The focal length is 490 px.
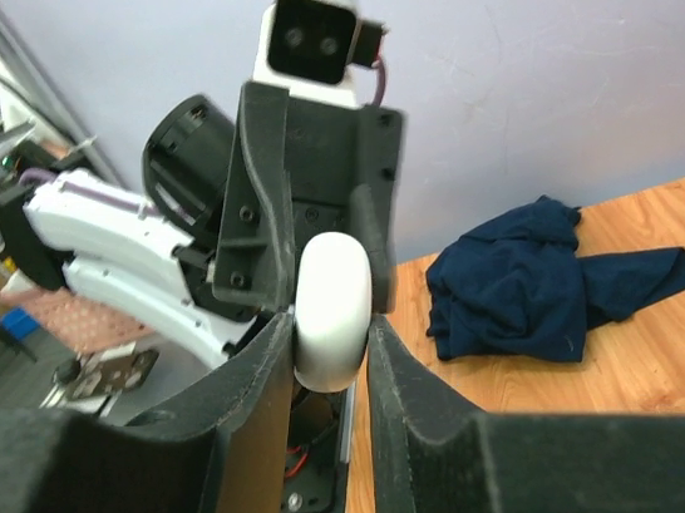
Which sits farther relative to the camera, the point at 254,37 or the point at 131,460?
the point at 254,37

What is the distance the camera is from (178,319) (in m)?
0.453

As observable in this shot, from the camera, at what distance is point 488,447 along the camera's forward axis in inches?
1.30

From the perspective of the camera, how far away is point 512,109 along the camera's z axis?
624 millimetres

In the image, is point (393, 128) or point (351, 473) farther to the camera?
point (351, 473)

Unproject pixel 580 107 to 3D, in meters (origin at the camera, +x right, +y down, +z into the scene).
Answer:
(0.302, -0.190, 0.612)

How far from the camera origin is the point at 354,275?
137 mm

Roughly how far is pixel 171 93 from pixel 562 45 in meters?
0.495

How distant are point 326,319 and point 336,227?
0.347 feet

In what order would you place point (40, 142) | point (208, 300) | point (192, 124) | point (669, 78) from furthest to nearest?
1. point (40, 142)
2. point (669, 78)
3. point (208, 300)
4. point (192, 124)

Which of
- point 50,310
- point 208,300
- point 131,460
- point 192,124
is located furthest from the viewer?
point 50,310

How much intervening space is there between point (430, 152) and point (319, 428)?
1.275 ft

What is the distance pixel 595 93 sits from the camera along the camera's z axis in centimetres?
60.2

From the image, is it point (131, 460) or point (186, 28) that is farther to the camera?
point (186, 28)

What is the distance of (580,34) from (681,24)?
11.1 centimetres

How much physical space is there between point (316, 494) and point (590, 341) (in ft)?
1.001

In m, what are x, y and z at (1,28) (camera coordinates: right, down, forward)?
(-0.425, -0.285, 0.615)

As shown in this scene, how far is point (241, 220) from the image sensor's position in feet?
0.706

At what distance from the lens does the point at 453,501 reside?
0.139 ft

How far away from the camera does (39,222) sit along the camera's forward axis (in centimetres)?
43.5

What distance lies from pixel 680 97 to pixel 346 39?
55.2cm

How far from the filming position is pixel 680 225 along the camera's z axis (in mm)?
552

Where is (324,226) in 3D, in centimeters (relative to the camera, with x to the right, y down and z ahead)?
(-0.9, -1.4, 23.1)
